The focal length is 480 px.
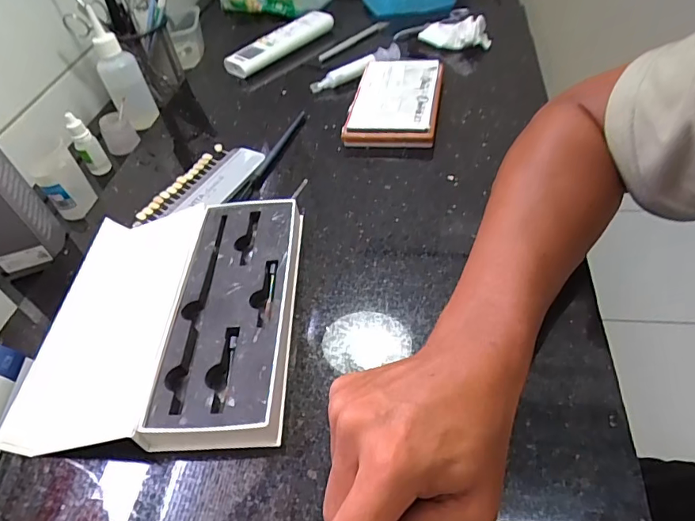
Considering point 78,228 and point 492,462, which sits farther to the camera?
point 78,228

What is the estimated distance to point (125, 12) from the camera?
55.1 centimetres

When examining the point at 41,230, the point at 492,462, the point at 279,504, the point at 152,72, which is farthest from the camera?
the point at 152,72

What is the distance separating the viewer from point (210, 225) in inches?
16.40

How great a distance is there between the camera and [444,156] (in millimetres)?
476

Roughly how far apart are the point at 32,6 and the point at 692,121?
68.1 centimetres

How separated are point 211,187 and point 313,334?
209 mm

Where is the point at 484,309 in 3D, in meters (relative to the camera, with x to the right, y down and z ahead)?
(0.082, 0.029, 0.286)

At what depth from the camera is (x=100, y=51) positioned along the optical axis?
21.63 inches

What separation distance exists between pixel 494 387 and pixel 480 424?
0.028 m

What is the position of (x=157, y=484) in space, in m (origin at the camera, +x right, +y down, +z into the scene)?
(-0.119, 0.140, 0.298)

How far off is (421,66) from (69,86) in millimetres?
456

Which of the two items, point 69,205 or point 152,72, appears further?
point 152,72

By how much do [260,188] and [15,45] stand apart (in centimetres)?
39.8

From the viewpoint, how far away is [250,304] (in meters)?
0.355

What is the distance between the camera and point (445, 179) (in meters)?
0.457

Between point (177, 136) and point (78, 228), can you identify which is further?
point (177, 136)

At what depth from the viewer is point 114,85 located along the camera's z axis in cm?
56.1

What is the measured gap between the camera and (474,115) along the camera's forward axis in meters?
0.522

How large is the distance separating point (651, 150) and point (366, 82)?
1.095 ft

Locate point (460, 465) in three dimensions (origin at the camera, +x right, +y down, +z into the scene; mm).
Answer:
(52, 95, 222)

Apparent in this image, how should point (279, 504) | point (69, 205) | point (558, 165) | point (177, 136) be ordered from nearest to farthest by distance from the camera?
point (279, 504) < point (558, 165) < point (69, 205) < point (177, 136)

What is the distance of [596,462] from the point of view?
0.900 ft
